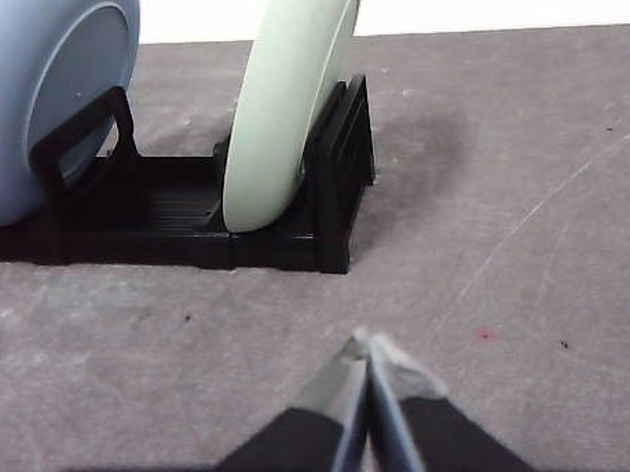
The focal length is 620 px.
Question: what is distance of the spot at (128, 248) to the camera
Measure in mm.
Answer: 395 millimetres.

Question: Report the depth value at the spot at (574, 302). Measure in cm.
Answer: 31.3 centimetres.

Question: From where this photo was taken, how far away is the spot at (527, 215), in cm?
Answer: 38.5 centimetres.

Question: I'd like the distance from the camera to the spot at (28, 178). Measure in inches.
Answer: 15.0 inches.

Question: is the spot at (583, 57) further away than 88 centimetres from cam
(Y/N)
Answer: N.

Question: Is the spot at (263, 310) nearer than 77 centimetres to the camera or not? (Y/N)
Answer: Y.

